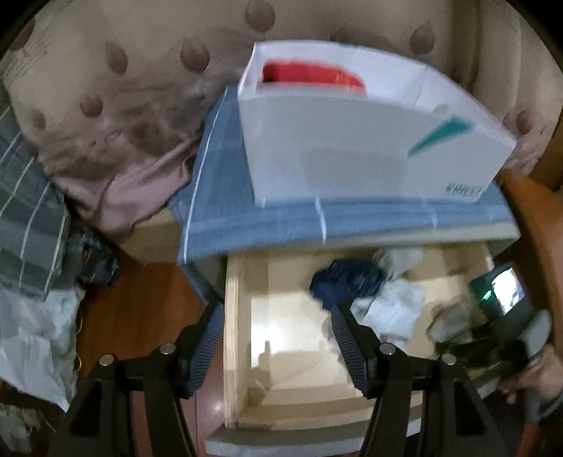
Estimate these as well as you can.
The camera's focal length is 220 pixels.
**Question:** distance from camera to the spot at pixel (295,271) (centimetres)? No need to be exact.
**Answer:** ~32 centimetres.

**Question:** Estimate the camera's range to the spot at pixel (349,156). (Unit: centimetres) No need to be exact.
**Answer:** ~17 centimetres.

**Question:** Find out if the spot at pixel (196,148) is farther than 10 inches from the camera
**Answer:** Yes.

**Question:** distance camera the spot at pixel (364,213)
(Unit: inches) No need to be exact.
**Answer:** ~8 inches.

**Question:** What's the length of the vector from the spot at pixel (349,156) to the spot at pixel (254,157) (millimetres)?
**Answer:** ~76 millimetres.

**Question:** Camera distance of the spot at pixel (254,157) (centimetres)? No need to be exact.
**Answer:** ~17 centimetres.

